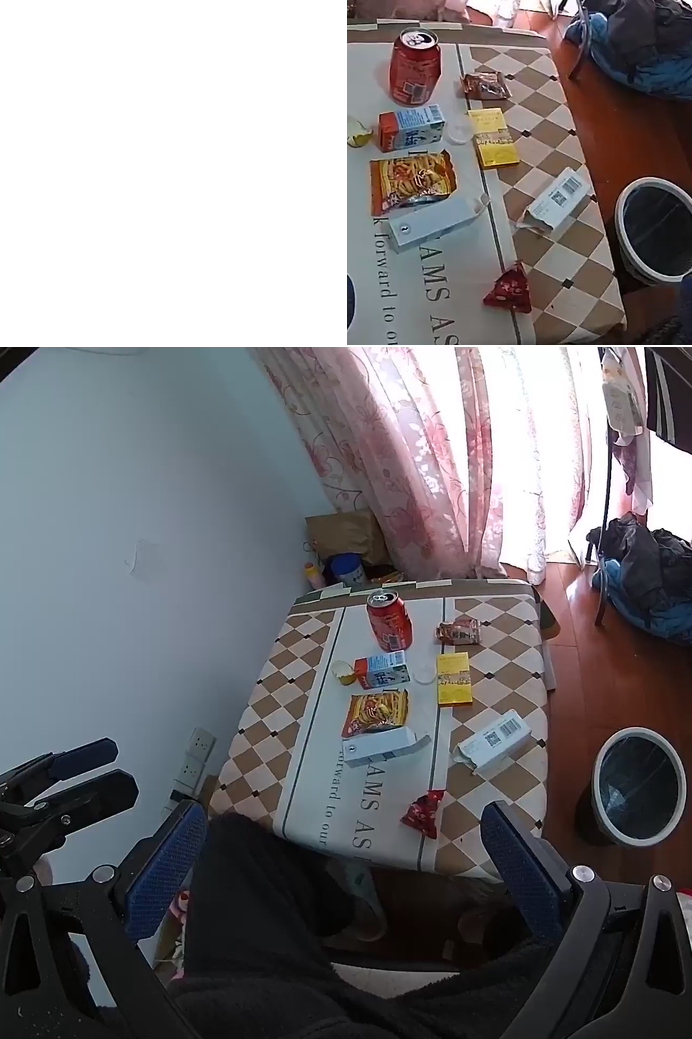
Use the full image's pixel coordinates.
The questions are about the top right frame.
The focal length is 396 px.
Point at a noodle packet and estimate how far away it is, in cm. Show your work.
Pixel: (413, 181)
Edge pixels: (371, 189), (455, 175)
Span in the image = sqrt((455 - 371)**2 + (189 - 175)**2) = 85 px
Physical span ~ 11.4 cm
Distance = focal length * physical span / span in the image = 396 * 11.4 / 85 = 53.1 cm
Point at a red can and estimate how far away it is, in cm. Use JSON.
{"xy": [416, 66], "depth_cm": 51.8}
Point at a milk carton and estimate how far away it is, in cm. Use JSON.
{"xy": [409, 127], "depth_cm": 50.5}
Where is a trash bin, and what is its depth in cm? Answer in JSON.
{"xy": [662, 228], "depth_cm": 94.2}
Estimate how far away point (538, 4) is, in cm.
152.7
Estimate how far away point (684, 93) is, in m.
1.378
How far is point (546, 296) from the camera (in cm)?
48.3
